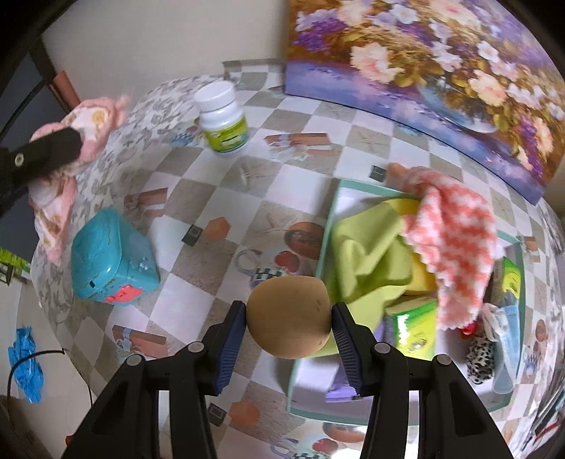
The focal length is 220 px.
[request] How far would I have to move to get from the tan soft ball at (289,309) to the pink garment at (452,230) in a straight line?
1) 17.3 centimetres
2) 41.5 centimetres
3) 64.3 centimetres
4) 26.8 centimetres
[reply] 1)
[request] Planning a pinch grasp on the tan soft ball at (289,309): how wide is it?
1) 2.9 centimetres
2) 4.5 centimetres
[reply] 2)
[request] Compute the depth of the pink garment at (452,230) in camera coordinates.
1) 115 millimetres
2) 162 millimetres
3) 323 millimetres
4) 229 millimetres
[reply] 2)
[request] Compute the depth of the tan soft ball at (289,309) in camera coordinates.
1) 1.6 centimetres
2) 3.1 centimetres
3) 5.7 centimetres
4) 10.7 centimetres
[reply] 4)
